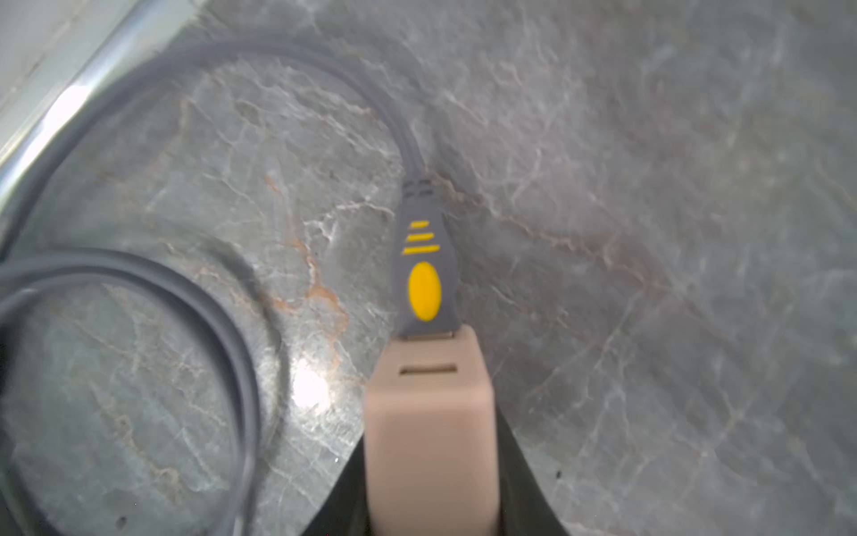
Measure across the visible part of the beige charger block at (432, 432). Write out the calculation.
Actual size ≈ 2.4 cm
Opposite edges: (364, 436), (495, 429)
Size in pixels = √((495 − 364)² + (436 − 429)²) = 131 px
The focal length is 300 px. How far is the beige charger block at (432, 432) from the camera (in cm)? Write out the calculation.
Distance from the camera = focal length × actual size / size in pixels = 300 × 2.4 / 131 = 5.5 cm
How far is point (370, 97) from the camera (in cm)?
8.8
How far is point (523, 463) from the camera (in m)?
0.072
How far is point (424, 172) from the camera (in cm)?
8.9
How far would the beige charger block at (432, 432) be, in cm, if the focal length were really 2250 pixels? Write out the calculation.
Distance from the camera = focal length × actual size / size in pixels = 2250 × 2.4 / 131 = 41.2 cm
